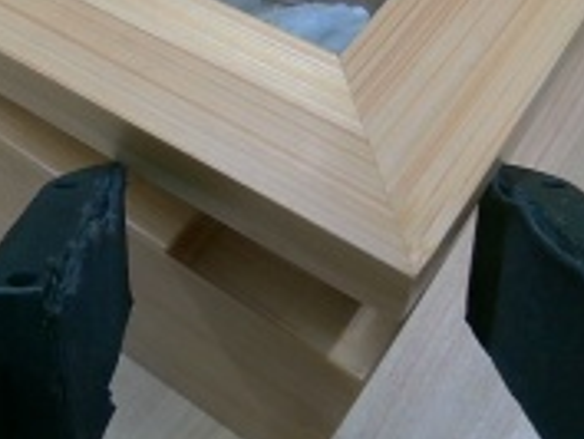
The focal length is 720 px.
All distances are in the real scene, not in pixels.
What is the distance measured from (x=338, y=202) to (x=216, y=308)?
43 millimetres

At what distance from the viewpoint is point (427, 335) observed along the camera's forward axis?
189mm

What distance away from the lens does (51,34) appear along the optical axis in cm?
9.2

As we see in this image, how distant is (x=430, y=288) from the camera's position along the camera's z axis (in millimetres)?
196

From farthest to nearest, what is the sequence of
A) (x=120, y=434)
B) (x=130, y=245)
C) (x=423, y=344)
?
(x=423, y=344)
(x=120, y=434)
(x=130, y=245)

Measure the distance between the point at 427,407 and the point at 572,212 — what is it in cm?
10.2

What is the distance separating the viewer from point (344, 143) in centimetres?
8.6

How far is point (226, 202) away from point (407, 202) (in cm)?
2.2

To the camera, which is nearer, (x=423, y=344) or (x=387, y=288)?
(x=387, y=288)

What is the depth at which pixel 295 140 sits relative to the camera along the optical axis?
8.5cm

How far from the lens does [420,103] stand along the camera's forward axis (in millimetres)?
89

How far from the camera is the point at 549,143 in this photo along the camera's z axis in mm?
225

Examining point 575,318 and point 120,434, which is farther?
point 120,434

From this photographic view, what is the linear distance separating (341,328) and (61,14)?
0.194 ft

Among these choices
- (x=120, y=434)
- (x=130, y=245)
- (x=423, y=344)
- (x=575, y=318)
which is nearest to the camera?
(x=575, y=318)

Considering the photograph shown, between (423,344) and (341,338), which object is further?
(423,344)

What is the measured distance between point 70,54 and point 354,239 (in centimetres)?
4.3

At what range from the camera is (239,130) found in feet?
0.281

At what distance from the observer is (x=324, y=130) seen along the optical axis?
8.6 cm

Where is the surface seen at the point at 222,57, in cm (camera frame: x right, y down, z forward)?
(-0.9, -2.1, 9.1)

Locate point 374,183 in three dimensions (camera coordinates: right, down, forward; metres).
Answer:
(0.009, -0.004, 0.083)

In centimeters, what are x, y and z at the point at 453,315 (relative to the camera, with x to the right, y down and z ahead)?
(4.3, 2.5, 19.2)
